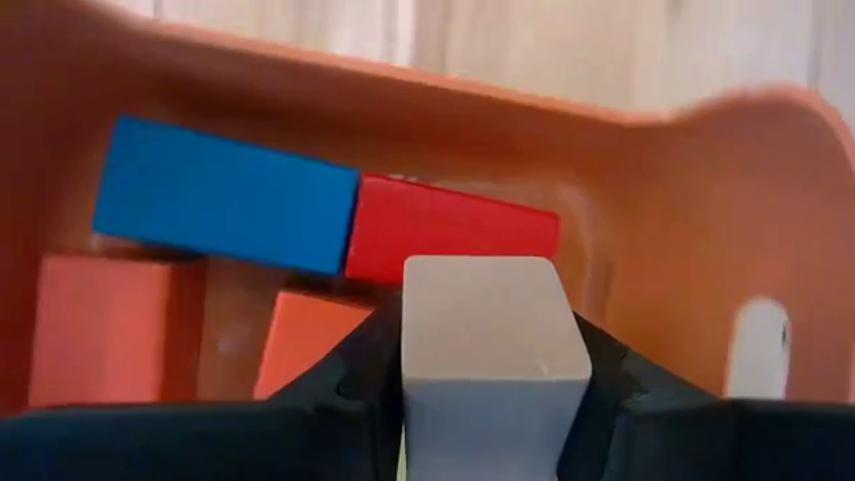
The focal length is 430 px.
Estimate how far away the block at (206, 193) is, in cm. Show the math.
Physical size ≈ 5.8 cm
Edges: (103, 172), (349, 222)
Apparent size = √((349 - 103)² + (222 - 172)²) = 251 px
Depth = focal length · physical size / apparent size = 430 · 5.8 / 251 = 9.9 cm
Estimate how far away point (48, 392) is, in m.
0.103
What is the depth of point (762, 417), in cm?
3.9
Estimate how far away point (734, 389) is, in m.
0.192
